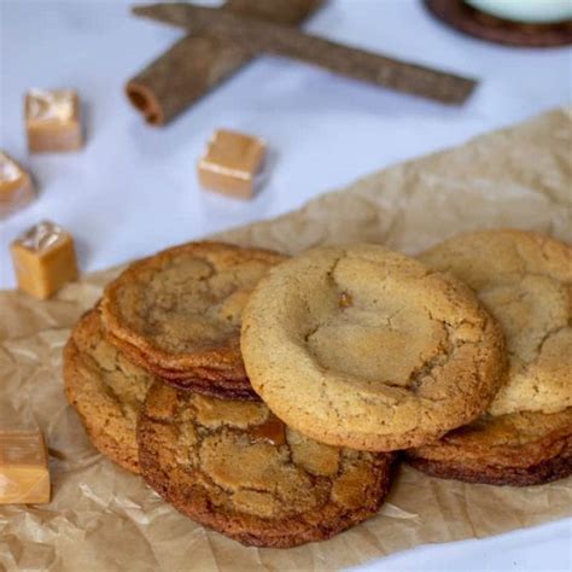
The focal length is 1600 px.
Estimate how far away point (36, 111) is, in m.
0.652
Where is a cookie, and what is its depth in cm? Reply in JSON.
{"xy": [369, 349], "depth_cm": 49.5}
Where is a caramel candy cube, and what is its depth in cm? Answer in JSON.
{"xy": [44, 260], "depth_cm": 57.1}
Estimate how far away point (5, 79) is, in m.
0.708
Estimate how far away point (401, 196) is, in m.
0.632
